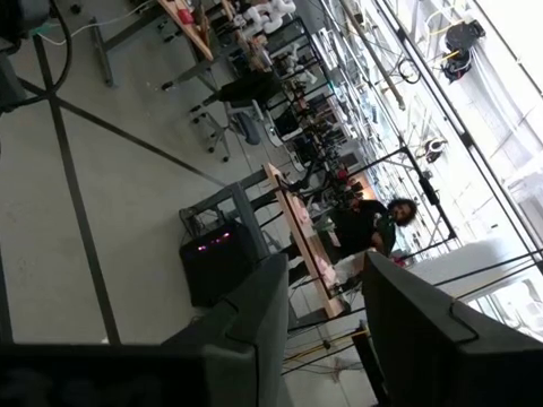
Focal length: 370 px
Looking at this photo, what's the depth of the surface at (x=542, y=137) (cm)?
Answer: 323.8 centimeters
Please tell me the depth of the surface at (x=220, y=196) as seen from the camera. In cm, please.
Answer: 283.7 centimeters
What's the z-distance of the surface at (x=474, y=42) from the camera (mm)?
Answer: 3510 millimeters
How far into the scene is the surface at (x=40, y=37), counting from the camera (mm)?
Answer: 2307 millimeters
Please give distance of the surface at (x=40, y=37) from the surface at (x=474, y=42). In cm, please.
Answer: 368.3 centimeters
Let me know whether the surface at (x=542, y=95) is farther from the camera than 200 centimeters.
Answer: yep
